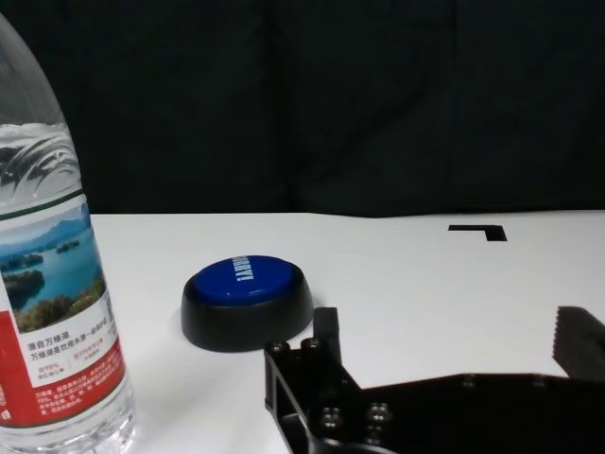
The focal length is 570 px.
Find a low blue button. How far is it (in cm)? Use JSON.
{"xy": [247, 279], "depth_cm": 35.6}
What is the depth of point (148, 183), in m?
0.623
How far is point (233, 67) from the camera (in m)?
0.561
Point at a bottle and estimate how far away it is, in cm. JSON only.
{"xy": [66, 392], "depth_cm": 23.7}
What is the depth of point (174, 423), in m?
0.288
